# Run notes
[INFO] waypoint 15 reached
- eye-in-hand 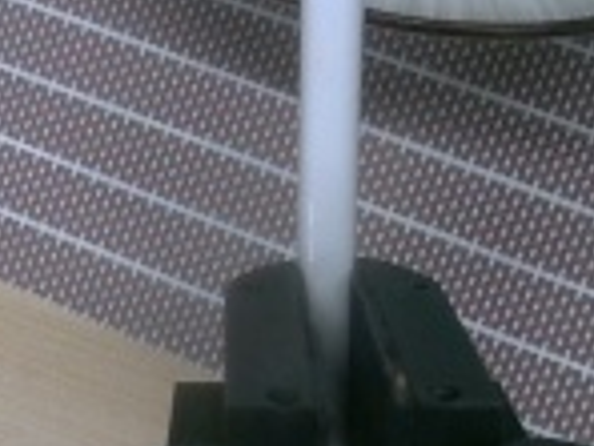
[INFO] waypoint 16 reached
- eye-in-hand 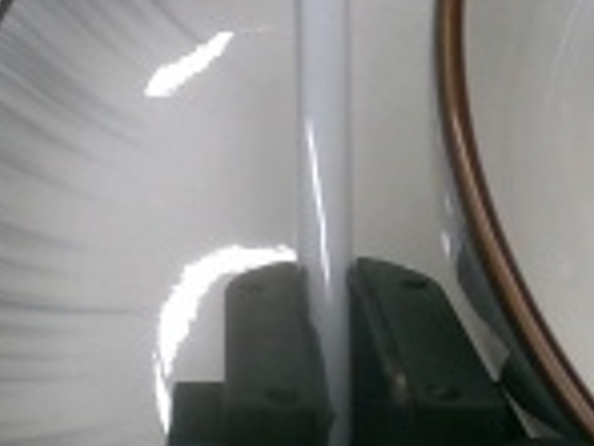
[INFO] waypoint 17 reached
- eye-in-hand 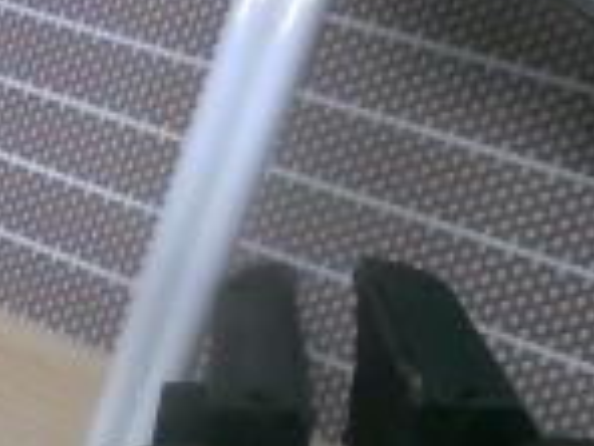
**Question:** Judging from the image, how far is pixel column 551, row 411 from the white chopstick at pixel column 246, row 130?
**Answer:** About 0.064 meters.

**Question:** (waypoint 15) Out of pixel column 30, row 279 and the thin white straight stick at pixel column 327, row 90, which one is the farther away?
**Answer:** Pixel column 30, row 279.

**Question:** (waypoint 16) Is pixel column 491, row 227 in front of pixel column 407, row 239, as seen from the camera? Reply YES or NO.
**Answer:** YES.

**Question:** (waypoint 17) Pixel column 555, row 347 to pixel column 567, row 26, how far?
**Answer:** About 0.048 meters.

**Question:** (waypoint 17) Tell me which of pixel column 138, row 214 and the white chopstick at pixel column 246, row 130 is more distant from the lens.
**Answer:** Pixel column 138, row 214.

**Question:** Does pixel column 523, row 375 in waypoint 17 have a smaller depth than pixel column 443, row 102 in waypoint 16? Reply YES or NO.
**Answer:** NO.

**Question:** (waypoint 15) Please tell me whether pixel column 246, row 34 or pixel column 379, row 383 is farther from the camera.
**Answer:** Pixel column 246, row 34.

